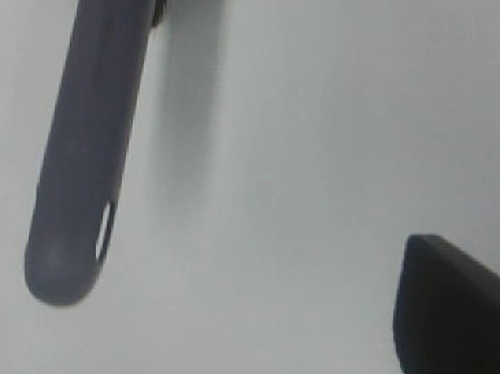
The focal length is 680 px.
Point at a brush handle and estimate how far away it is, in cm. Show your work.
Location: (84, 160)
Edge pixels: (70, 42), (143, 57)
Size in pixels = √((143 - 70)² + (57 - 42)²) = 75 px
Physical size ≈ 2.7 cm
Distance from the camera = focal length · physical size / size in pixels = 680 · 2.7 / 75 = 24.5 cm
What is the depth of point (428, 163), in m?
0.372
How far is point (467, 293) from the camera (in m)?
0.096
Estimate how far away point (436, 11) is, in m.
0.381
